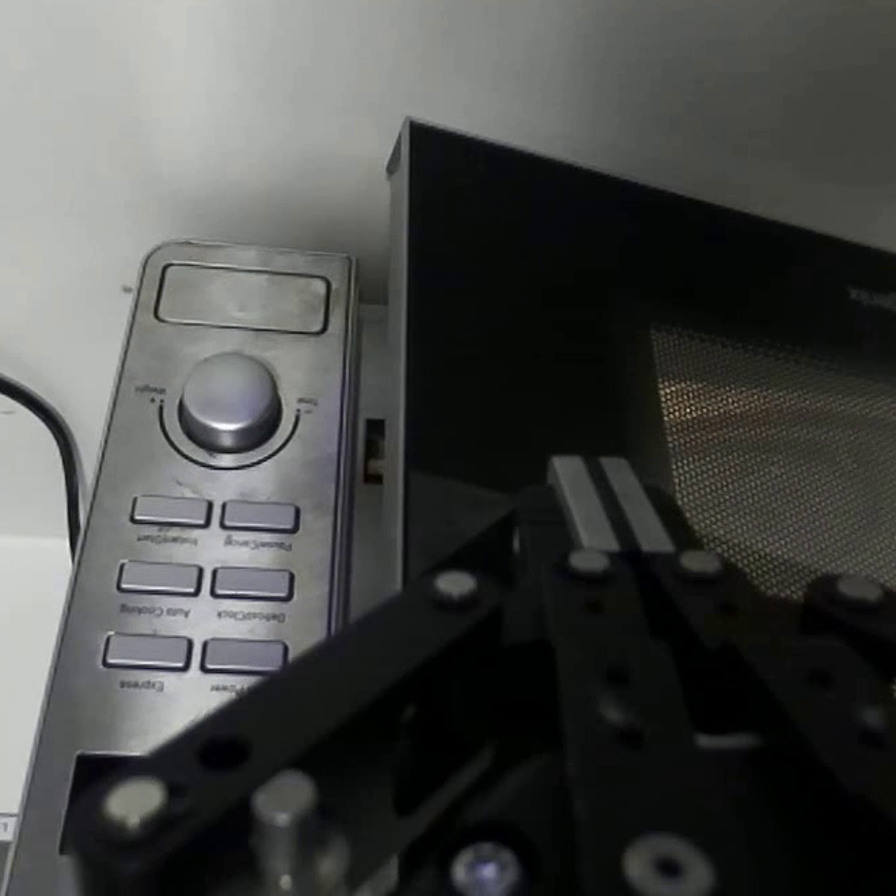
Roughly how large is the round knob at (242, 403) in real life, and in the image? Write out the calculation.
Physical size: about 3.2 cm
Endpoints: (178, 403), (281, 403)
Size in pixels = 281 - 178 = 103 px
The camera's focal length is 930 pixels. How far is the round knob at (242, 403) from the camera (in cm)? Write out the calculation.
Depth = focal length * physical size / size in pixels = 930 * 3.2 / 103 = 28.9 cm
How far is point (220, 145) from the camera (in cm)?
32.3
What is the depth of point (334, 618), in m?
0.273
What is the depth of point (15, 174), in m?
0.334
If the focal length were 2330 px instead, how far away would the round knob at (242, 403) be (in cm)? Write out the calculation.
Depth = focal length * physical size / size in pixels = 2330 * 3.2 / 103 = 72.4 cm
